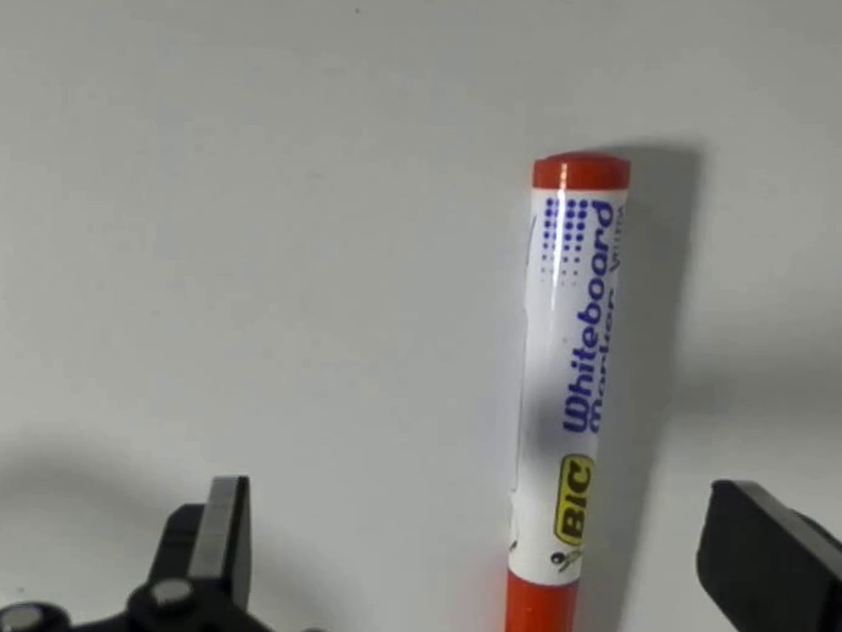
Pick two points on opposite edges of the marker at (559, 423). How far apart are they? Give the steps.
True span ≈ 1.8 cm
Edges: (519, 420), (600, 428)
Span in the image = sqrt((600 - 519)^2 + (428 - 420)^2) = 81 px
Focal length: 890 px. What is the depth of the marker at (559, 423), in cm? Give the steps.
Distance from the camera = focal length * true span / span in the image = 890 * 1.8 / 81 = 19.8 cm
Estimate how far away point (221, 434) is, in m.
0.229
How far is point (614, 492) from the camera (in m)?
0.225
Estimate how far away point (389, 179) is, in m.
0.206
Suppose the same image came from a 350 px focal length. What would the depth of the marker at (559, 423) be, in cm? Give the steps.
Distance from the camera = focal length * true span / span in the image = 350 * 1.8 / 81 = 7.8 cm
